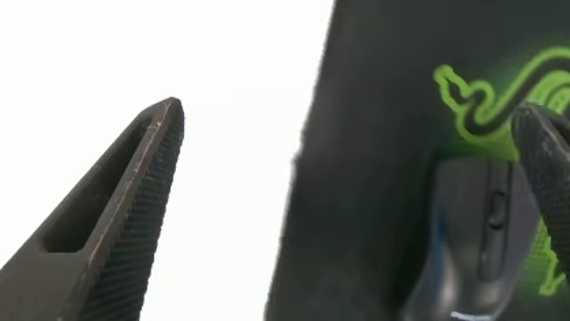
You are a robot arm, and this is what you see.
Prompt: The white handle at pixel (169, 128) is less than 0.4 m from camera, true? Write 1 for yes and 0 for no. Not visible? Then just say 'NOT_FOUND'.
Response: NOT_FOUND

Prompt: Locate a mouse with one point. Not visible? Then just say 'NOT_FOUND'.
Response: (472, 249)

